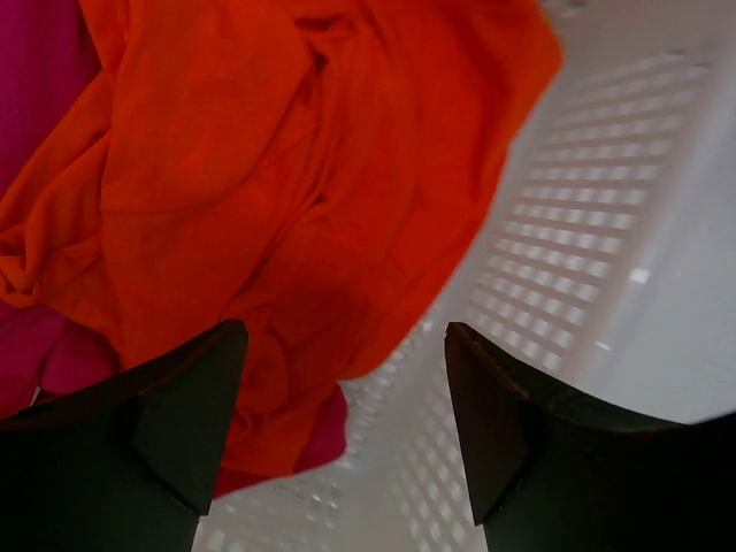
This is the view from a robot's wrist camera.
### left or right of the jaws: the cloth at (280, 166)
Left

### Robot self-check: advance 5 cm in gripper direction; still short of the cloth at (280, 166)?
Yes

